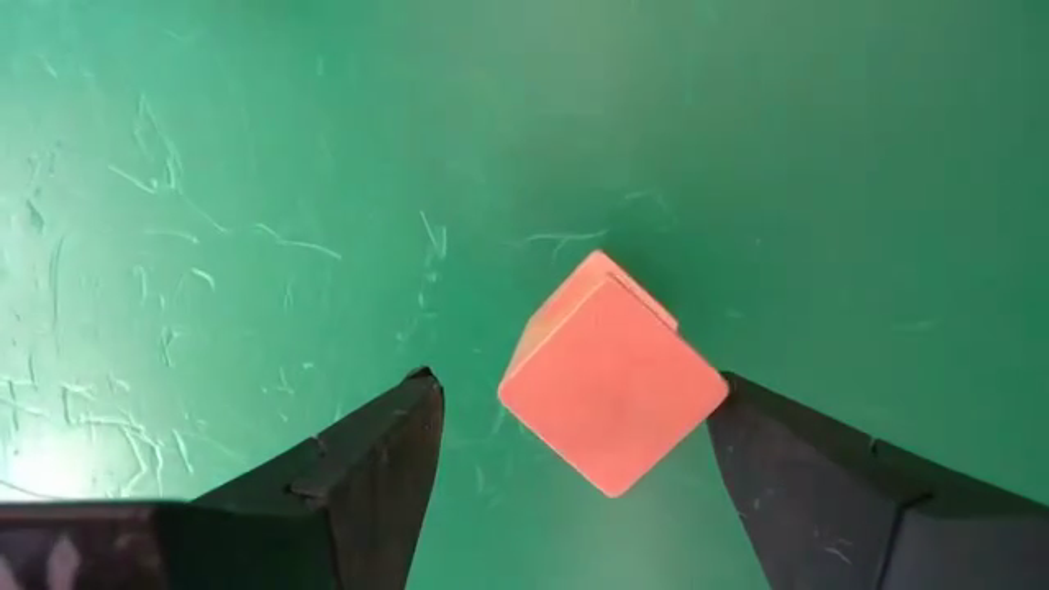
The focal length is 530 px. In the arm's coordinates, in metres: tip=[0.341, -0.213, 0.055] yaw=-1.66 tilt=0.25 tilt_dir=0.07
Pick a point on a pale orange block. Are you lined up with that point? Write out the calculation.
Pale orange block: pixel (610, 394)
Spot straight below the gripper: (579, 393)
Error right in the image ≈ 0.005 m
Error up in the image ≈ 0.003 m
Image right, in the arm's axes = (cos(yaw), sin(yaw)) = (cos(-1.66), sin(-1.66)) = (-0.089, -0.996)
Image up, in the arm's axes = (-sin(yaw), cos(yaw)) = (0.996, -0.089)
Move = error right × image right + error up × image up = 0.005 × (-0.089, -0.996) + 0.003 × (0.996, -0.089) = (0.003, -0.005) m
New position = tip + move = (0.341, -0.213) + (0.003, -0.005) = (0.344, -0.218) m
Distance to move = √(0.003² + (-0.005)²) = 0.006 m
Lined up (within 0.02 m)? 0.006 < 0.02, so yes
